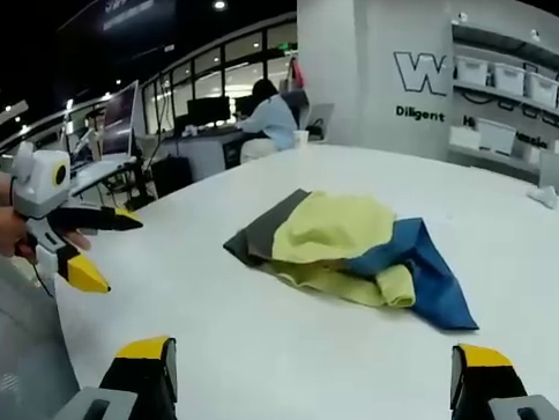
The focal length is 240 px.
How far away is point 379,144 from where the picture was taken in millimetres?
2504

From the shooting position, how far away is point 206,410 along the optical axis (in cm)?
15.1

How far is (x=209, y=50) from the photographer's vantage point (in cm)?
401.9

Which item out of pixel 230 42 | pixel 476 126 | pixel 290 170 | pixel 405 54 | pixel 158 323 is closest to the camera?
pixel 158 323

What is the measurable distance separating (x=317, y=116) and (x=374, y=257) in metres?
2.288

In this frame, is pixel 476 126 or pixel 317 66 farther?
pixel 317 66

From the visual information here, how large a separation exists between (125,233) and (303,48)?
107.47 inches

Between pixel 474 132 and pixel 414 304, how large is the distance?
2008mm

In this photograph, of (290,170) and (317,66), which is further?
(317,66)

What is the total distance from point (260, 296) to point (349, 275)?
11.0 cm

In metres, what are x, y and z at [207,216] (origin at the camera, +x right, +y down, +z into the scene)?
(-0.154, 0.013, 0.507)

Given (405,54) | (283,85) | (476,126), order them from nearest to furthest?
1. (476,126)
2. (405,54)
3. (283,85)

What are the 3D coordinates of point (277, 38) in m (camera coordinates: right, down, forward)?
(-0.124, -2.748, 3.228)

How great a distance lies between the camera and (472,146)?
4.868 ft

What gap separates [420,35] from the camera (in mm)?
1767

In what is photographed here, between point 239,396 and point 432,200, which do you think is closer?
point 239,396

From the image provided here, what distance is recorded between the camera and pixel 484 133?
1.481m

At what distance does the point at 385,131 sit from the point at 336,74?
2.698 feet

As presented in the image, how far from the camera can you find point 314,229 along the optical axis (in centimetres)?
35.8

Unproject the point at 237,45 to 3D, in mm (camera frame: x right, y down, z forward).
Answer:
(-850, -2963, 3654)

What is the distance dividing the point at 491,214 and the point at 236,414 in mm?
613

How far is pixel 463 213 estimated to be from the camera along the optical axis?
0.426 m

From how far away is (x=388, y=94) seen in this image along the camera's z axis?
88.56 inches
